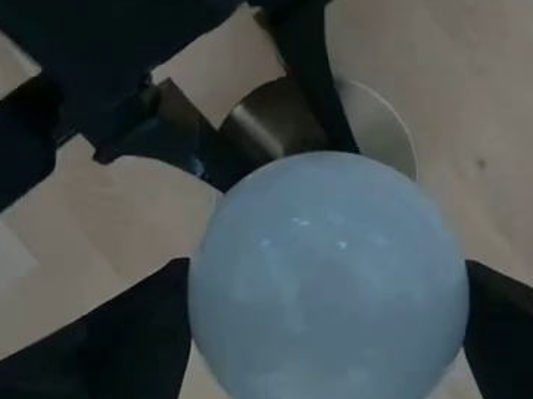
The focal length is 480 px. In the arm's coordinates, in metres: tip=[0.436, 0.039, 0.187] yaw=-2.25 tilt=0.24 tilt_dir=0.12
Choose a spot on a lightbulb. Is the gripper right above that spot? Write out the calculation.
Lightbulb: pixel (324, 290)
Going straight down, the gripper lands at: (326, 272)
Offset right in the image ≈ 0.001 m
Offset up in the image ≈ 0.002 m
Image right, in the arm's axes = (cos(yaw), sin(yaw)) = (cos(-2.25), sin(-2.25)) = (-0.628, -0.778)
Image up, in the arm's axes = (-sin(yaw), cos(yaw)) = (0.778, -0.628)
Move = offset right × image right + offset up × image up = 0.001 × (-0.628, -0.778) + 0.002 × (0.778, -0.628) = (0.001, -0.002) m
Goal = tip + move = (0.436, 0.039) + (0.001, -0.002) = (0.437, 0.037) m
Distance to move = √(0.001² + (-0.002)²) = 0.002 m
Lined up (within 0.02 m)? 0.002 < 0.02, so yes
